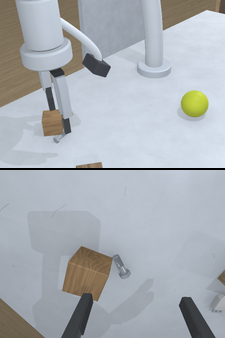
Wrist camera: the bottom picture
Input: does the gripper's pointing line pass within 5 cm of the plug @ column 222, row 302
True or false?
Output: false
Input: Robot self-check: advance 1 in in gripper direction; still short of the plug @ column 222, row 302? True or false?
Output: true
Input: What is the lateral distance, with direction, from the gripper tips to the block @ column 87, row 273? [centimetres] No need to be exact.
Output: It's 4 cm left.
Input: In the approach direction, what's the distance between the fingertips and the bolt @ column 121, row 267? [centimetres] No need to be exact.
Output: Something like 5 cm.
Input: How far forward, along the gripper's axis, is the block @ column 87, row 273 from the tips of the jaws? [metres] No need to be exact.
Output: Approx. 0.02 m.
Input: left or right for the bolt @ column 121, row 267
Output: Hmm, left.
